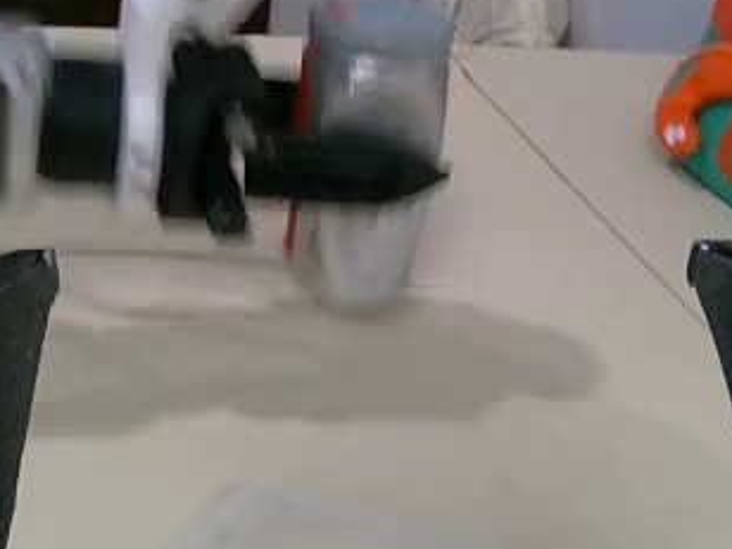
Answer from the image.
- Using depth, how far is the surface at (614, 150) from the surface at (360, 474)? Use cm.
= 36.6
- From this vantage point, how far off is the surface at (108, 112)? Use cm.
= 30.9
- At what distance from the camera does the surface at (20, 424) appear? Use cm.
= 8.9
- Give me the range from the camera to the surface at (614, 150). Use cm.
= 62.3
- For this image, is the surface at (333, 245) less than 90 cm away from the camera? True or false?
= True
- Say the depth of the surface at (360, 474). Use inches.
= 13.2
